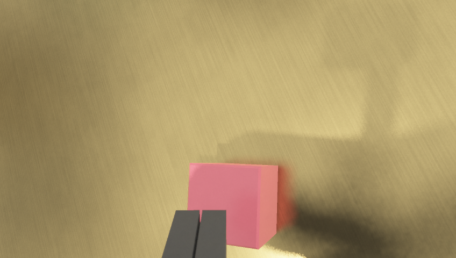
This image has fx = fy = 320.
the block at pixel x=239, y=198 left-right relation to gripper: right
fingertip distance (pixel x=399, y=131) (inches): 4.5
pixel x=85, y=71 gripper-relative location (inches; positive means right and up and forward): -4.0, 1.9, 5.5
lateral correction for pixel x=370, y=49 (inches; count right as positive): 3.5
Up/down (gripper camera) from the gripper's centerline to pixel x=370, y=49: up
